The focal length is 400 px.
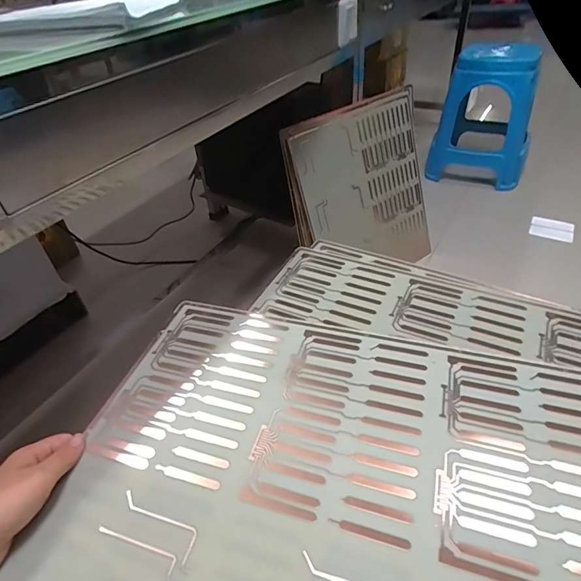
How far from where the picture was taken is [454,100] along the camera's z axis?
1527 millimetres

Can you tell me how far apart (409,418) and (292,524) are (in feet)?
0.467

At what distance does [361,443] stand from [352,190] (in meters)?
0.855

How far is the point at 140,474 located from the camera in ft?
1.176

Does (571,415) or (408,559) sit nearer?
(408,559)

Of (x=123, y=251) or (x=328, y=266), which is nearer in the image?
(x=328, y=266)

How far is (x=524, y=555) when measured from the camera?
29.3cm

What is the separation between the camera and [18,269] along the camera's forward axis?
0.905 metres

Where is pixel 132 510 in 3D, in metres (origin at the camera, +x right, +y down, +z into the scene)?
(-0.132, 0.184, 0.339)

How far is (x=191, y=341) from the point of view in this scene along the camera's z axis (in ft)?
1.576

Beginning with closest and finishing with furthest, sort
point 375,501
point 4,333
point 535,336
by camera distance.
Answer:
point 375,501 → point 535,336 → point 4,333

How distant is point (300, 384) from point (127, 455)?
0.178 metres

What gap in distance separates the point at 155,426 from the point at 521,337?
1.310ft

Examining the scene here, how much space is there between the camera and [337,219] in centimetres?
111.4

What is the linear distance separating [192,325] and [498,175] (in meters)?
1.552

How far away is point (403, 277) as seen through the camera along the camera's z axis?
543mm

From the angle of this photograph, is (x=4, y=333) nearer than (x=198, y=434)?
No

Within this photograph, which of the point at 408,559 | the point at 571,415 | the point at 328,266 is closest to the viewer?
the point at 408,559

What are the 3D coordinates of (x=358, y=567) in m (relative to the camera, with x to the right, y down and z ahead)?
(0.050, 0.202, 0.296)

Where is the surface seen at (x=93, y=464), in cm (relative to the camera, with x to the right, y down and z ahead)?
(-18.2, 16.0, 37.2)

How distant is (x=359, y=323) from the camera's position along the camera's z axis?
19.08 inches

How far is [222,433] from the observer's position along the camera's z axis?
0.385 metres

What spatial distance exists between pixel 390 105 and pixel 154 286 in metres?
0.912
